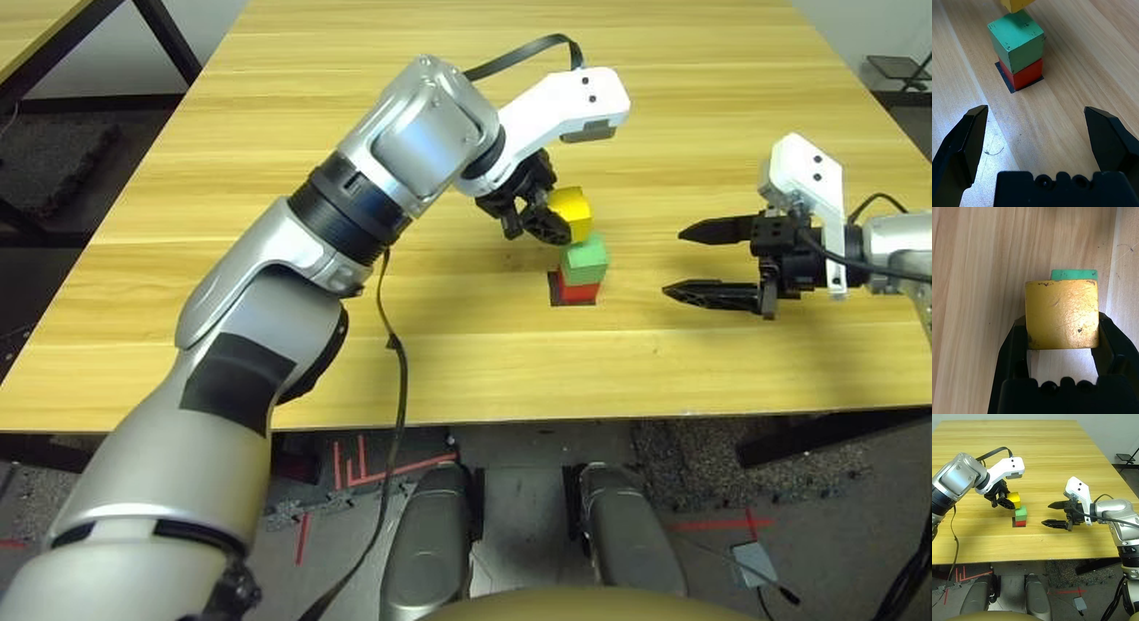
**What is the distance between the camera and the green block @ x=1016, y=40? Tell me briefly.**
Close to 15.7cm.

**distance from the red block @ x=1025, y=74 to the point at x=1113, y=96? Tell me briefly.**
About 11.6cm apart.

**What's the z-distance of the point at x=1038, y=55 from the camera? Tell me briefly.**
Looks like 18.5cm.

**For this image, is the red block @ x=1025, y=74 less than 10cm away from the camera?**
Nope.

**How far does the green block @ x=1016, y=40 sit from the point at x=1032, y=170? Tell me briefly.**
Roughly 13.7cm.

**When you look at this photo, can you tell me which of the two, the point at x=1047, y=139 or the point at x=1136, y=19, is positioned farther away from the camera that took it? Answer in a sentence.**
That's the point at x=1136, y=19.

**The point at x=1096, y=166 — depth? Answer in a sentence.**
The camera is 19.0cm from the point at x=1096, y=166.

